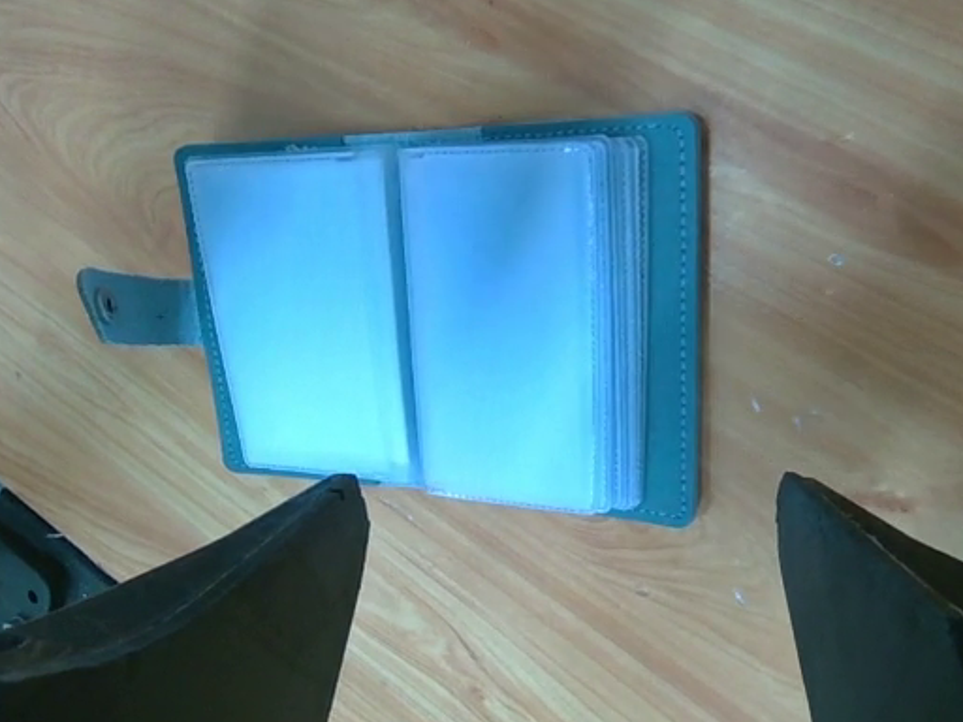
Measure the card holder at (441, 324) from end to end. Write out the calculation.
True span ≈ 16.7 cm
Opposite edges: (91, 319), (698, 319)
Apparent span = 698 - 91 = 607 px
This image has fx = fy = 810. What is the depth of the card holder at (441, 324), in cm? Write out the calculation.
Distance = focal length × true span / apparent span = 810 × 16.7 / 607 = 22.3 cm
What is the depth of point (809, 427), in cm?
19.9
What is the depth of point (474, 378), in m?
0.218
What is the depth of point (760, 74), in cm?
18.3
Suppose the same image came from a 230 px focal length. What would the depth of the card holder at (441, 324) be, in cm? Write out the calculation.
Distance = focal length × true span / apparent span = 230 × 16.7 / 607 = 6.3 cm
